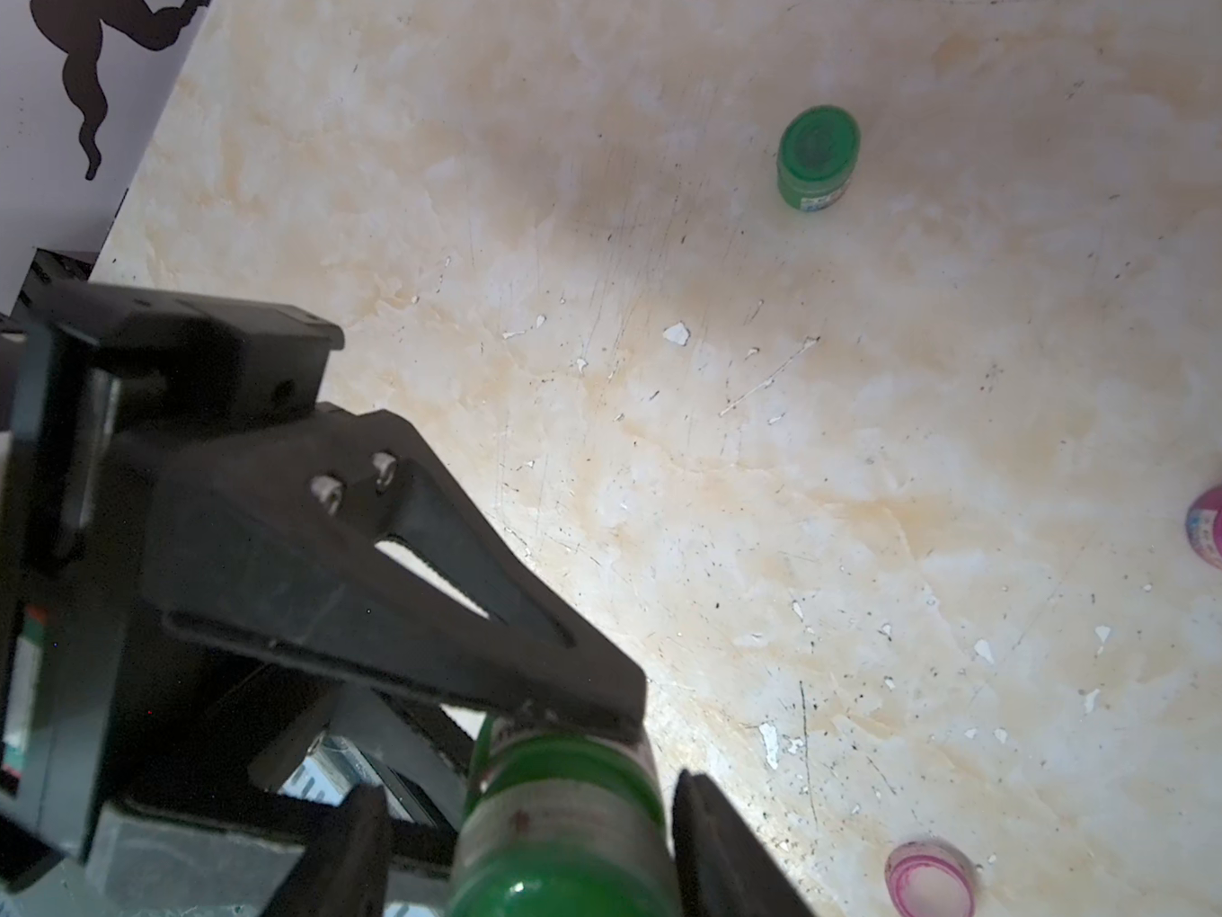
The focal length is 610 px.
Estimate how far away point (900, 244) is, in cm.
28.7
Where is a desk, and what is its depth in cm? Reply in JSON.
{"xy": [619, 417], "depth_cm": 34.1}
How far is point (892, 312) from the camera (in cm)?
28.9
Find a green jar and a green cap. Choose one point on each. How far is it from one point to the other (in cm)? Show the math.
Green jar: at (562, 847), depth ≈ 7.7 cm
Green cap: at (818, 143), depth ≈ 27.0 cm
Difference across the image ≈ 22.0 cm
Depth difference = 27.0 - 7.7 = 19.3 cm
Straight-line distance = √(difference across the image² + depth difference²) = √(22.0² + 19.3²) = 29.3 cm
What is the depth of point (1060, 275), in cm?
26.3
